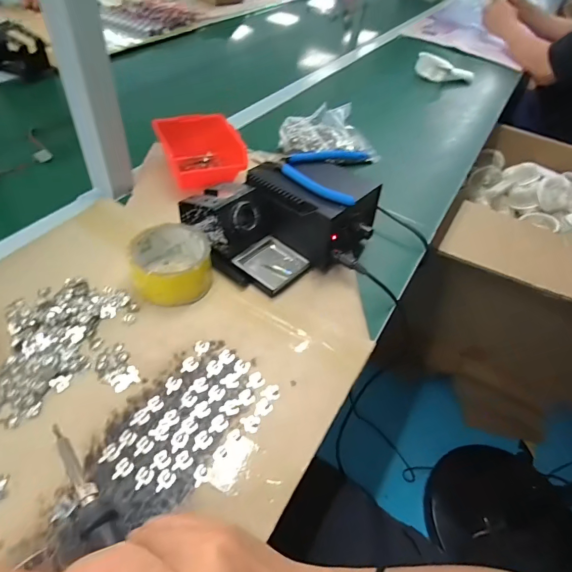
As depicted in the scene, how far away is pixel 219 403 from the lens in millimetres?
365

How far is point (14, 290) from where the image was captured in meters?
0.420

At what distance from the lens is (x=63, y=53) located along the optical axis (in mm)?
413

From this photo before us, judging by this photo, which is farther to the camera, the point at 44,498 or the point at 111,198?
the point at 111,198

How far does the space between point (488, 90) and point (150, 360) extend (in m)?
1.135

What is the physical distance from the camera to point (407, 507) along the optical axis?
1.030 metres

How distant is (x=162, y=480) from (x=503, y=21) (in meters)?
1.701

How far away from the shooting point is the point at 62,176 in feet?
2.985

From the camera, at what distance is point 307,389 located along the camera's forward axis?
15.15 inches

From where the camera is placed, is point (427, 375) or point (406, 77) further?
point (427, 375)

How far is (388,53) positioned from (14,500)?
1249 mm

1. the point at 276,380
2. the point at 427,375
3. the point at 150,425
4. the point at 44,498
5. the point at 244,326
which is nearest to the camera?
the point at 44,498

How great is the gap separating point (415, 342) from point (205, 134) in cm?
83.1

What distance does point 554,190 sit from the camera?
107.3 centimetres

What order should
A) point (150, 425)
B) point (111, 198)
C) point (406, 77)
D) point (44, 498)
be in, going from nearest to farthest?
1. point (44, 498)
2. point (150, 425)
3. point (111, 198)
4. point (406, 77)

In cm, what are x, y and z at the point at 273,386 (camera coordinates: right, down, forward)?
(-1.3, 9.7, 38.2)

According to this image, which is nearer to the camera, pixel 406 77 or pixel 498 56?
pixel 406 77

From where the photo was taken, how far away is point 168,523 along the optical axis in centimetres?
24.0

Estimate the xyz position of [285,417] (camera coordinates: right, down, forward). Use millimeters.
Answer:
(0, 121, 362)

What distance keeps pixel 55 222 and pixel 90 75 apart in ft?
0.623

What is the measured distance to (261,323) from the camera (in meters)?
0.434

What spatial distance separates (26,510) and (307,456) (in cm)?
21.8

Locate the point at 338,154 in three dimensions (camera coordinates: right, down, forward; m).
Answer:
(0.071, -0.177, 0.528)
